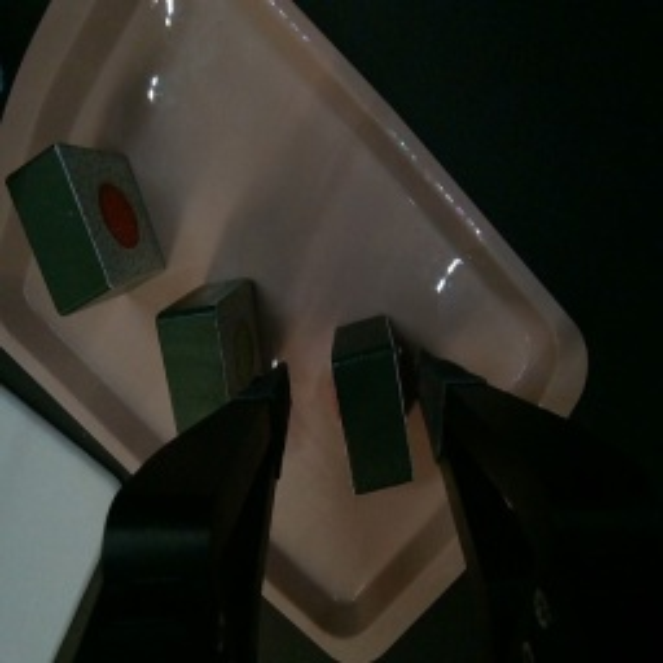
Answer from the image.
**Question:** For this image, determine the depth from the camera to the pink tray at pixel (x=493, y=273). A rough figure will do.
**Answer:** Estimated at 15 cm.

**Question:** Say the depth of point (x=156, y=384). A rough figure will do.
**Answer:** Estimated at 17 cm.

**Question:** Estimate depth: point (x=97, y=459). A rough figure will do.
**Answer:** I'd say 18 cm.

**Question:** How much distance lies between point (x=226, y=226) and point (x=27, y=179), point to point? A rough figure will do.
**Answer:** I'd say 6 cm.

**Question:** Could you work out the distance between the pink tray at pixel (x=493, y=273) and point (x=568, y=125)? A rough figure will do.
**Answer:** My estimate is 5 cm.

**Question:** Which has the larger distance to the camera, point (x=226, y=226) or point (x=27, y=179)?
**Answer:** Looks like point (x=226, y=226).

